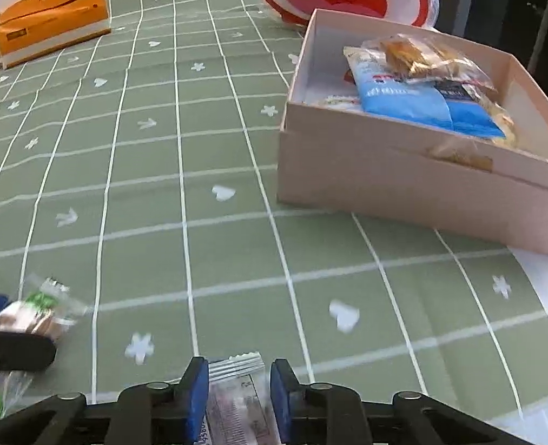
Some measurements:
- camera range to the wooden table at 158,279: No wooden table in view.
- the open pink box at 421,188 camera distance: 9 inches.
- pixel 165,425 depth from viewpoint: 3 inches.
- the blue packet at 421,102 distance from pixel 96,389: 10 inches.
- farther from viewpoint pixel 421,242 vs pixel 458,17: Pixel 458,17.
